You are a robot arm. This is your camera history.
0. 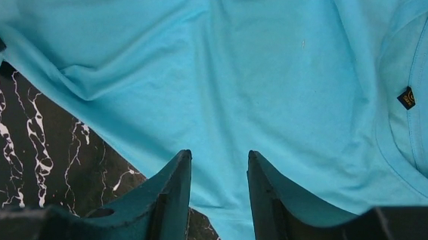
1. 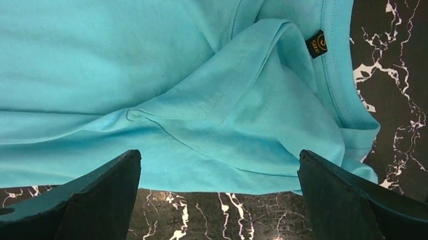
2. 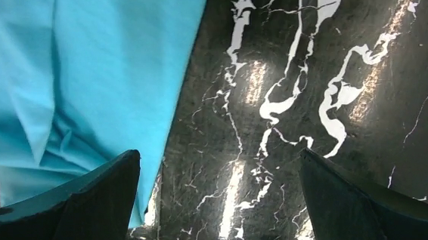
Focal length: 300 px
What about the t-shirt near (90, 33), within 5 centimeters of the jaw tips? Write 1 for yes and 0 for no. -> 0
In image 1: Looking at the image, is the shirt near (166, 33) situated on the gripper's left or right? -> left
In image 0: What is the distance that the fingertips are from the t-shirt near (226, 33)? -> ~19.6 centimeters
